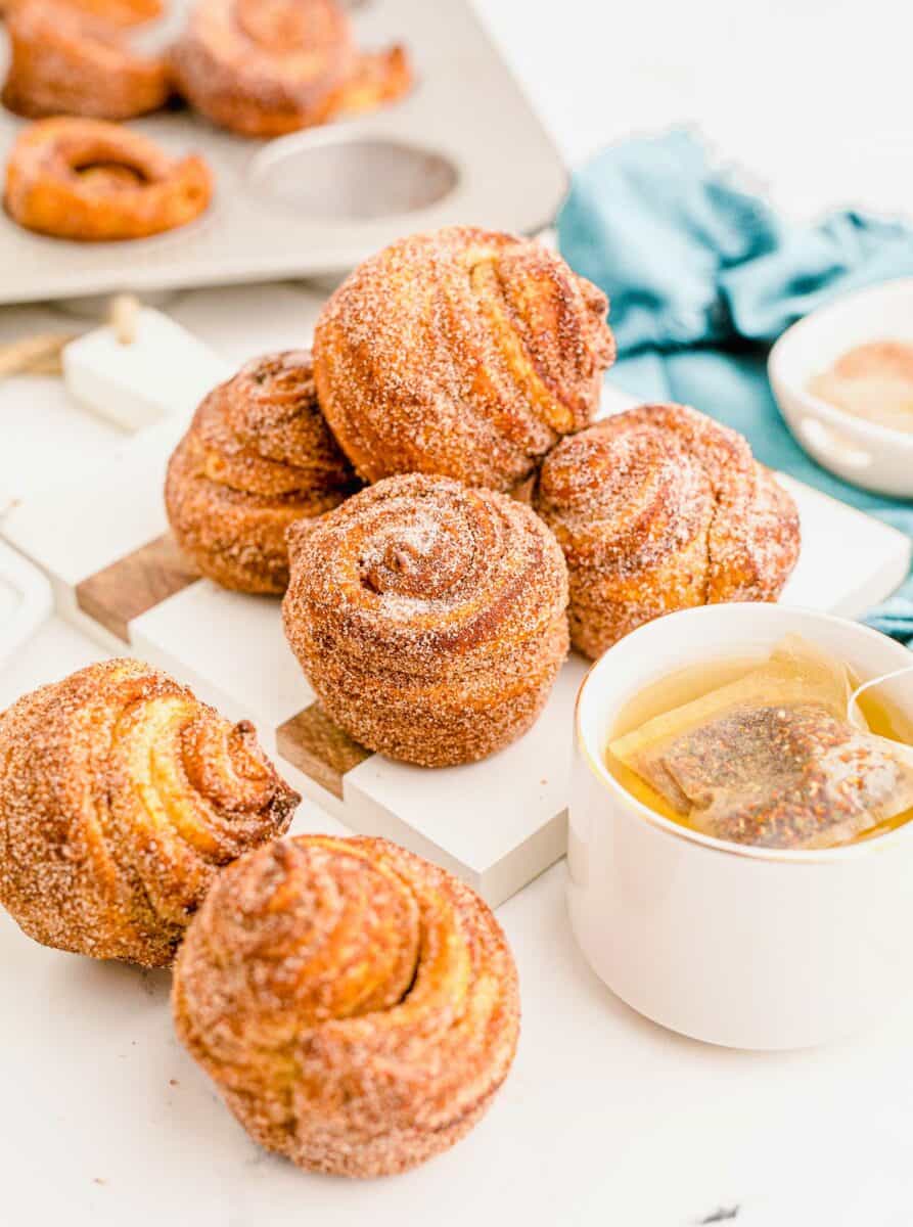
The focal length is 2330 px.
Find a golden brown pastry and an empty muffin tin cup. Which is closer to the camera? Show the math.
Golden brown pastry: at (349, 1002), depth ≈ 46.6 cm
Empty muffin tin cup: at (351, 177), depth ≈ 81.7 cm
Compare the depths: 46.6 < 81.7
Closer: golden brown pastry
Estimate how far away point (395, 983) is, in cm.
47.0
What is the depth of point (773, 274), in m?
0.743
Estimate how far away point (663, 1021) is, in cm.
51.7
